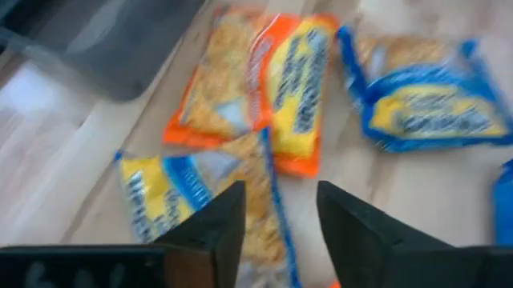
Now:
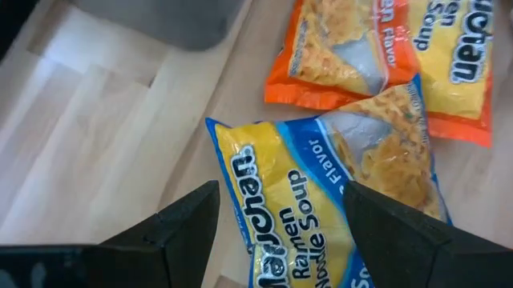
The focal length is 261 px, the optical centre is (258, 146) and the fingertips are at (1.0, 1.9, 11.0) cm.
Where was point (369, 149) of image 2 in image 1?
[224, 177]
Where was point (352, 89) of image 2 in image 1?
[226, 135]
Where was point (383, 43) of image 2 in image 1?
[251, 104]
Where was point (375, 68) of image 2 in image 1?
[243, 121]
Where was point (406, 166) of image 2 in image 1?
[250, 190]
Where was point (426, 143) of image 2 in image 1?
[267, 174]
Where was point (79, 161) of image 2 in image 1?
[12, 183]
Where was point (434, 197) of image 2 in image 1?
[271, 213]
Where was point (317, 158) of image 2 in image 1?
[188, 182]
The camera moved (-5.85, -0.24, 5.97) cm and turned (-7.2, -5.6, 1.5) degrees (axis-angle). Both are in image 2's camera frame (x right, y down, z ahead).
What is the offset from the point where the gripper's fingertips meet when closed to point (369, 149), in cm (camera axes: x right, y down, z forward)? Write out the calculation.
In image 1: (224, 177)
Lens distortion: small
Without the rotation = (224, 177) rotated by (7.2, 5.6, -1.5) degrees = (250, 144)
Parallax in x = 250 - 369 = -119 px
Pixels from centre = 250 - 258 = -8 px
Depth = (focal length · move right - pixels from centre · move ahead) / parallax = (261 · (-5.85) - (-8) · 5.97) / (-119) = (-1526.85 - (-47.76)) / (-119) = -1479.09 / (-119) = 12.4 cm
Right of the camera = (x - centre x) · depth / focal length = (369 - 258) · 12.4 / 261 = 5.3 cm
Down from the camera = (y - centre y) · depth / focal length = (149 - 146) · 12.4 / 261 = 0.1 cm
Offset = (right, down, depth) - fingertips = (5.3, 0.1, 12.4) - (1.0, 1.9, 11.0) = (4.3, -1.8, 1.4) cm
Would closing now pinch that exact spot? no
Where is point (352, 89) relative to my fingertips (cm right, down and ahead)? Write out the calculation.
In image 1: (226, 135)
Lens distortion: small
Without the rotation = (226, 135) rotated by (7.2, 5.6, -1.5) degrees = (251, 102)
Parallax in x = 251 - 352 = -101 px
Pixels from centre = 251 - 258 = -7 px
Depth = (focal length · move right - pixels from centre · move ahead) / parallax = (261 · (-5.85) - (-7) · 5.97) / (-101) = (-1526.85 - (-41.79)) / (-101) = -1485.06 / (-101) = 14.7 cm
Right of the camera = (x - centre x) · depth / focal length = (352 - 258) · 14.7 / 261 = 5.3 cm
Down from the camera = (y - centre y) · depth / focal length = (89 - 146) · 14.7 / 261 = -3.2 cm
Offset = (right, down, depth) - fingertips = (5.3, -3.2, 14.7) - (1.0, 1.9, 11.0) = (4.3, -5.1, 3.7) cm
Would closing now pinch that exact spot? no
